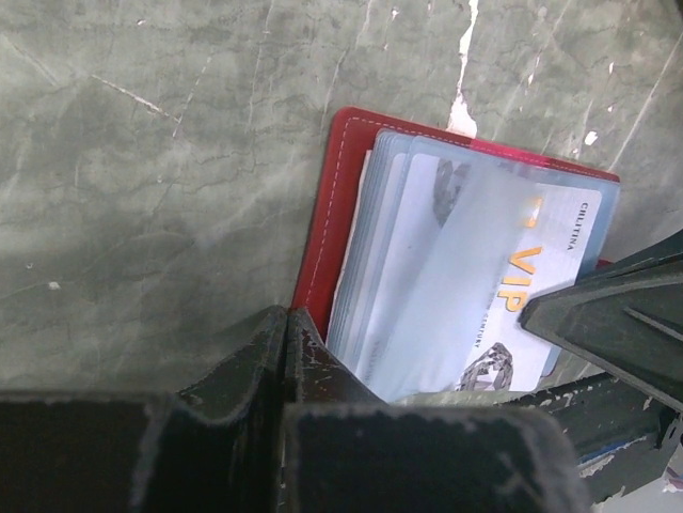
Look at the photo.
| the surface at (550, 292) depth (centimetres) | 18.2 |
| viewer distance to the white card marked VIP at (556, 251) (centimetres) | 17.7 |
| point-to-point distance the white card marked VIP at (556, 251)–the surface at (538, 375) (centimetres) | 5.6 |
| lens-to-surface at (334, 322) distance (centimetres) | 15.5 |
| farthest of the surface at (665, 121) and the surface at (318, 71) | surface at (665, 121) |
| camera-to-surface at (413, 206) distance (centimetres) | 14.6 |
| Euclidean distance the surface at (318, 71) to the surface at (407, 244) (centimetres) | 5.9 |
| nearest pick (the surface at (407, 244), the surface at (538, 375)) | surface at (407, 244) |
